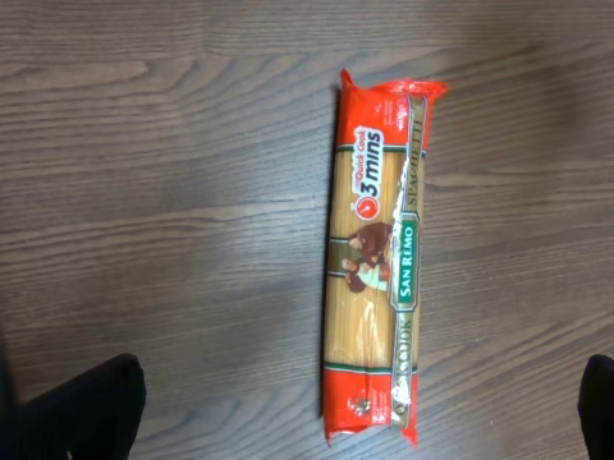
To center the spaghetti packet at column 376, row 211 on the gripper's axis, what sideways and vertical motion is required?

right by 1.8 cm / down by 6.2 cm

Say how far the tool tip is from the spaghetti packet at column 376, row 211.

about 24.7 cm

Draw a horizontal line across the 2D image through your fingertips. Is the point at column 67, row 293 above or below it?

above

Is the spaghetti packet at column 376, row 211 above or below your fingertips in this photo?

above

